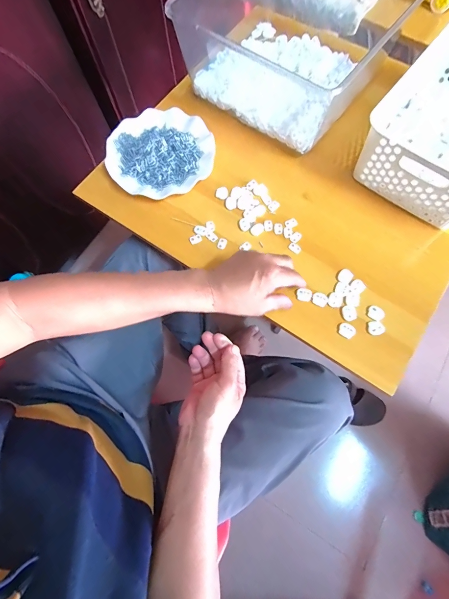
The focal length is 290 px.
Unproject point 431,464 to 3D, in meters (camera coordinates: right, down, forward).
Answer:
(0.556, 0.444, 0.788)

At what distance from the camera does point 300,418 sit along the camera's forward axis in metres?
0.387

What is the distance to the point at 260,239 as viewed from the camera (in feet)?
1.550

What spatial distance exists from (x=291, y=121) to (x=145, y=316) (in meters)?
0.415

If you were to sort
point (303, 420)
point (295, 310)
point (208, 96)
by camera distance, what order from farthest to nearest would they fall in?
point (208, 96) > point (295, 310) > point (303, 420)

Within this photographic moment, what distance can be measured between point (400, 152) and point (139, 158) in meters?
0.398

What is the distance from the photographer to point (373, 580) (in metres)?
0.770

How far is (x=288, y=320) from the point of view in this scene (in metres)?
0.426

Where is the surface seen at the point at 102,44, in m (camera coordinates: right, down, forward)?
(-0.276, -0.578, 0.664)

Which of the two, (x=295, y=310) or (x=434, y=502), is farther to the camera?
(x=434, y=502)

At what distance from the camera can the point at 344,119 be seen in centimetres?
53.3

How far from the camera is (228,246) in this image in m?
0.468

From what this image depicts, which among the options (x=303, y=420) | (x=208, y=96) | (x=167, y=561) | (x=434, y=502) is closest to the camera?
(x=167, y=561)

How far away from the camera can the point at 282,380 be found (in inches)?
17.24

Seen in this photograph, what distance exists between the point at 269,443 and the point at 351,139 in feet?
1.723

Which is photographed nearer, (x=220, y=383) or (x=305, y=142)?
(x=220, y=383)

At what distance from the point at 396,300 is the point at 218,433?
0.319 m

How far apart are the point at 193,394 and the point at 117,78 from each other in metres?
0.803

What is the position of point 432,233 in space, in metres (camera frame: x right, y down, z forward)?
(0.332, -0.106, 0.469)

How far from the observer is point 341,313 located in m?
0.428

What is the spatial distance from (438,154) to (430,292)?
240 mm

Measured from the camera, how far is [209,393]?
0.362 metres

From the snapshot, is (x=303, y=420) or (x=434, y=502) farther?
(x=434, y=502)
